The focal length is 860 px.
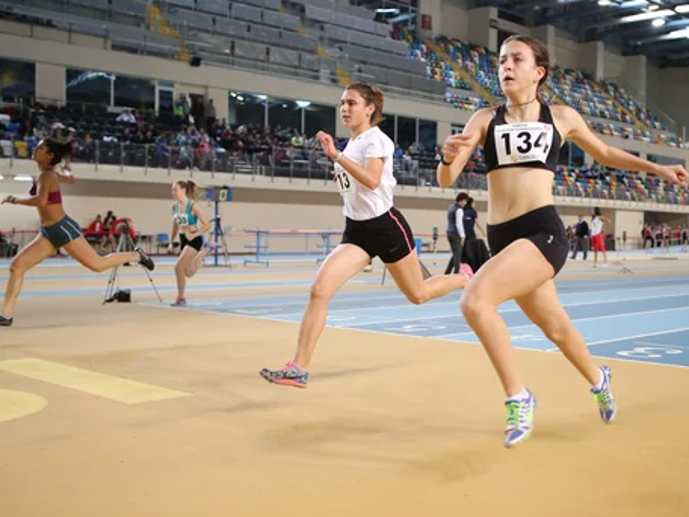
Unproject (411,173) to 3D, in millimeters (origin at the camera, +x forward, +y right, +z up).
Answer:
(38117, 3005, 3812)

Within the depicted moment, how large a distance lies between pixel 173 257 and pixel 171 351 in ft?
73.0

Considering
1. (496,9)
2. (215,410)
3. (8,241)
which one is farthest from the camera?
(496,9)

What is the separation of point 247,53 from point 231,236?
326 inches

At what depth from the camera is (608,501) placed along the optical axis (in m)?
3.67

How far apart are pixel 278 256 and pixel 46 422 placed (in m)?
28.3

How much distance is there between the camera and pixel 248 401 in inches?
234

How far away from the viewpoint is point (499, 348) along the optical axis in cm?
464

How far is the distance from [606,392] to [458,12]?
5374 cm

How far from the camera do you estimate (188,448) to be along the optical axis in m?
4.63

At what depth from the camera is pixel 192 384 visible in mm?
6514

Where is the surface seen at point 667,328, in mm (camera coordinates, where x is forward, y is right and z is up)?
(10642, 4065, -886)

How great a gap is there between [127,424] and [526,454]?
2361mm

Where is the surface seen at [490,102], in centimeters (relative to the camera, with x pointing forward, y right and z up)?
(5017, 860, 923)

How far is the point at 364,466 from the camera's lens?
429 cm

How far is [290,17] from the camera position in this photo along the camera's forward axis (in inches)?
1668

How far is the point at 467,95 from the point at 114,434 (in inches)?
1780

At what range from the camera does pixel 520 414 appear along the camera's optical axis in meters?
4.62

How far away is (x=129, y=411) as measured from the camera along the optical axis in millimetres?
5530

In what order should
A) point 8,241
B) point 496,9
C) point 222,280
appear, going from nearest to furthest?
point 222,280, point 8,241, point 496,9

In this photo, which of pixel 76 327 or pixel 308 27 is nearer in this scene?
pixel 76 327

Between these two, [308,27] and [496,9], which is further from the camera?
[496,9]

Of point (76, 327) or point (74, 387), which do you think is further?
point (76, 327)
